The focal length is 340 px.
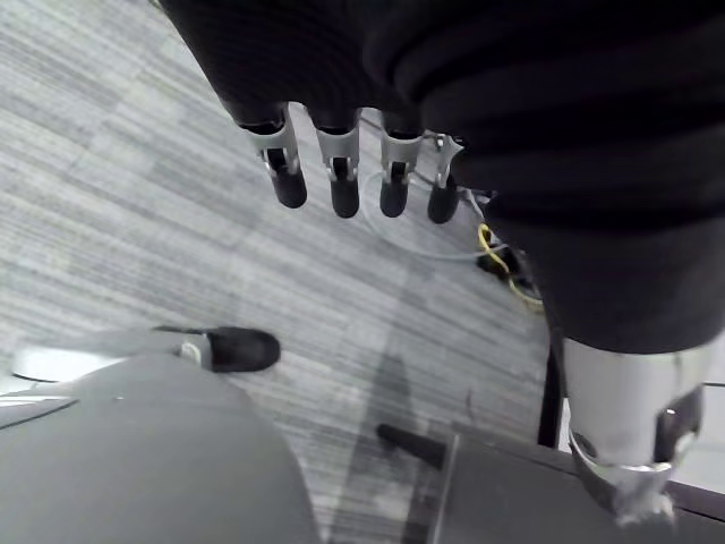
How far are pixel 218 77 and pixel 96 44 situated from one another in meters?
0.725

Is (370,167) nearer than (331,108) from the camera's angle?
No

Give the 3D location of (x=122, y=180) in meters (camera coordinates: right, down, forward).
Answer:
(-0.392, -0.160, 0.540)

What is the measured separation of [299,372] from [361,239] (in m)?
0.295

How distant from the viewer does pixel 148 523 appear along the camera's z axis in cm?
9.8

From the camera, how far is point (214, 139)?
618 mm

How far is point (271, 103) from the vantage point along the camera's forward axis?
0.282 ft

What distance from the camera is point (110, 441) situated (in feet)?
0.397

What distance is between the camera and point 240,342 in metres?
0.542

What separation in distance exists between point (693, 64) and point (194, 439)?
17.4 centimetres

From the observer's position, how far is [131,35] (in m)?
0.583

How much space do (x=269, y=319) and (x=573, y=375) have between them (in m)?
0.574

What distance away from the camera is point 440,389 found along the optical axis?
29.56 inches

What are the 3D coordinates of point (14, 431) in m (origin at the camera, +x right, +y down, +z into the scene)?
(-0.118, 0.049, 0.111)

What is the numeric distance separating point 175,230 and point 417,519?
69.7 cm

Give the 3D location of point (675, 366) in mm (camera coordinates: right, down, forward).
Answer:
(63, 18, 71)

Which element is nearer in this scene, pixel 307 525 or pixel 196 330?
pixel 307 525

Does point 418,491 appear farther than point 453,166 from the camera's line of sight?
Yes

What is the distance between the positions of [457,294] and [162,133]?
669mm

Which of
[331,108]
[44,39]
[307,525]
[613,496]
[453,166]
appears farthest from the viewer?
[44,39]

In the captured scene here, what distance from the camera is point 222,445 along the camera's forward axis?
0.473 feet

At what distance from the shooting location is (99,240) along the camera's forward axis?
51.2cm

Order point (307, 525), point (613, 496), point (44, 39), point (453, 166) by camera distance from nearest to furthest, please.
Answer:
point (453, 166) → point (613, 496) → point (307, 525) → point (44, 39)
